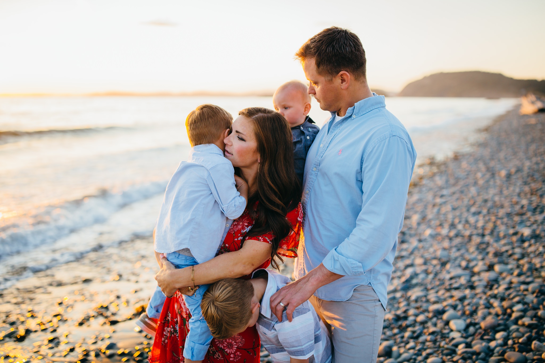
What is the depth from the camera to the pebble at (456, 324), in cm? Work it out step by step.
Edges: (448, 325), (466, 325)
Actual span parallel to the image plane ~ 18.2 cm
Span in pixels = 466 - 448 = 18 px
Focal length ~ 320 px
Distance from the camera = focal length * actual span / span in pixels = 320 * 18.2 / 18 = 323.6 cm
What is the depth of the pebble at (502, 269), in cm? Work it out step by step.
Edges: (493, 268), (510, 268)
Actual span parallel to the image plane ~ 22.0 cm
Span in pixels = 510 - 493 = 17 px
Distance from the camera = focal length * actual span / span in pixels = 320 * 22.0 / 17 = 414.1 cm
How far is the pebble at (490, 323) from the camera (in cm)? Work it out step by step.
Edges: (480, 323), (497, 323)
Actual span parallel to the image plane ~ 18.0 cm
Span in pixels = 497 - 480 = 17 px
Distance from the camera = focal length * actual span / span in pixels = 320 * 18.0 / 17 = 338.8 cm
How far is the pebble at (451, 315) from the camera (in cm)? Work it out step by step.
Edges: (442, 319), (459, 314)
Actual span parallel to the image plane ~ 19.2 cm
Span in pixels = sqrt((459 - 442)**2 + (319 - 314)**2) = 18 px
Distance from the camera = focal length * actual span / span in pixels = 320 * 19.2 / 18 = 341.3 cm
